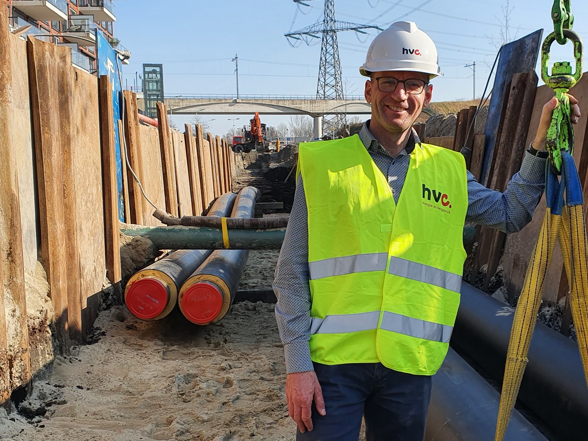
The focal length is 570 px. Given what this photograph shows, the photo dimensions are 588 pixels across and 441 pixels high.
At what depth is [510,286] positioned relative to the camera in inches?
239

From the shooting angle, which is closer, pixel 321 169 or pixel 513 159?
pixel 321 169

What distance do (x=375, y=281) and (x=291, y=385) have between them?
492 mm

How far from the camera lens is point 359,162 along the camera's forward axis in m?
2.21

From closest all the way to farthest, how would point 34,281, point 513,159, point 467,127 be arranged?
1. point 34,281
2. point 513,159
3. point 467,127

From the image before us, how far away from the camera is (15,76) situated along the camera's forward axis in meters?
4.22

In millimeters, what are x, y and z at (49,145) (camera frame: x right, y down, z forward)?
(-1987, -606, 4613)

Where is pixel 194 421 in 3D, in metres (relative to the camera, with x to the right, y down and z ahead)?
(-0.74, 1.49, 4.22)

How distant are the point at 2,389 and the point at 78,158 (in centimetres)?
233

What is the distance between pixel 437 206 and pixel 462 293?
3444mm

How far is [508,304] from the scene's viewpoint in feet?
18.4

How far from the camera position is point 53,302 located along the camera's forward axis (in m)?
4.65

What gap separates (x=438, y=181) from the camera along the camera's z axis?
2299 mm

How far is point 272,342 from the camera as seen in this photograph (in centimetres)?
618

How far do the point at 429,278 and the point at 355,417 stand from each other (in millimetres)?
592

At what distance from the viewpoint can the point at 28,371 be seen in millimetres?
4122

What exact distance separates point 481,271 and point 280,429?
3663 millimetres

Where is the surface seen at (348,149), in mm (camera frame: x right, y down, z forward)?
(214, -279, 2244)

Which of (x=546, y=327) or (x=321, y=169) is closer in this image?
(x=321, y=169)

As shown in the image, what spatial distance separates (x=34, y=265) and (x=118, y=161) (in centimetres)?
318

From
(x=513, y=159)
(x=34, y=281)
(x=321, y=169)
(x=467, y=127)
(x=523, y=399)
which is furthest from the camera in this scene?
(x=467, y=127)

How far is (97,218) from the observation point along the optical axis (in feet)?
19.2

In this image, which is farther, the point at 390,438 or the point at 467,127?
the point at 467,127
